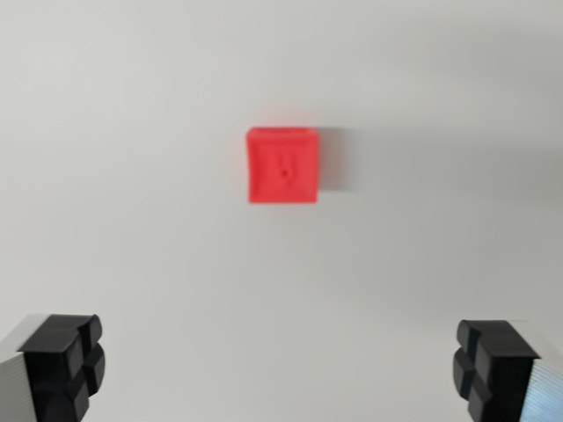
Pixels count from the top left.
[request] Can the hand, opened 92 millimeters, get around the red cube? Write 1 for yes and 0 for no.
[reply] 1
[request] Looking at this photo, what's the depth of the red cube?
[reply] about 334 millimeters
